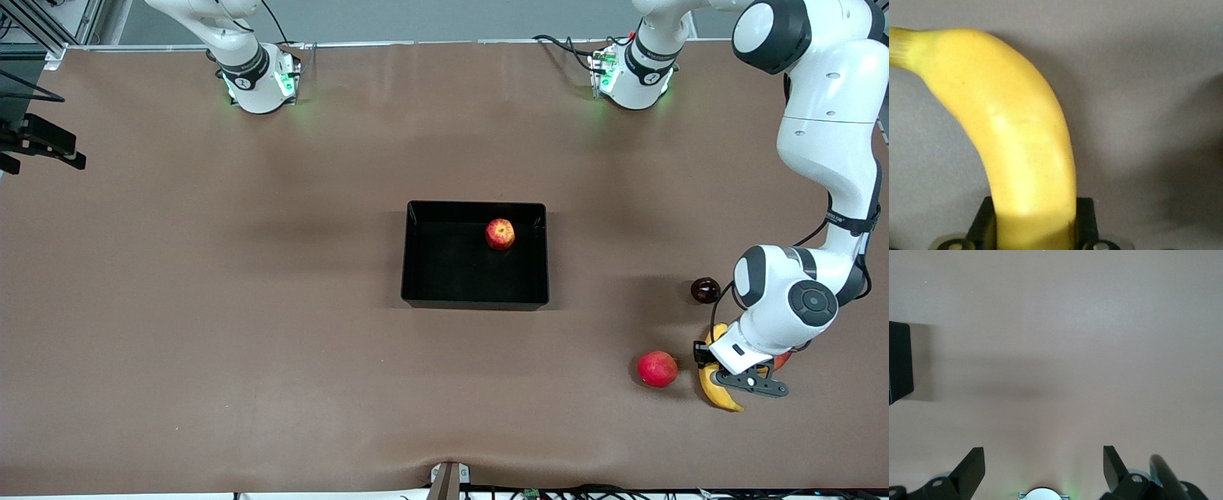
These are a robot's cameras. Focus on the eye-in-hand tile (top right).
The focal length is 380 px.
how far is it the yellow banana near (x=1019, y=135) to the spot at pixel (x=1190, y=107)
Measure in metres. Approx. 0.082 metres.
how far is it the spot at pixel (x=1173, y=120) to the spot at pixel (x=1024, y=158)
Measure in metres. Approx. 0.075 metres.
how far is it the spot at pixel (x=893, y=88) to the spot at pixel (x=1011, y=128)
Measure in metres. Approx. 0.085 metres.
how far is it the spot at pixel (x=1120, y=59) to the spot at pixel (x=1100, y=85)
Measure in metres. Approx. 0.015 metres.
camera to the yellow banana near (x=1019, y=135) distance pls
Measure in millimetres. Approx. 137 millimetres.
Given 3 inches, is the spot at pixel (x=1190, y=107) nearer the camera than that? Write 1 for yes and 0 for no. 0
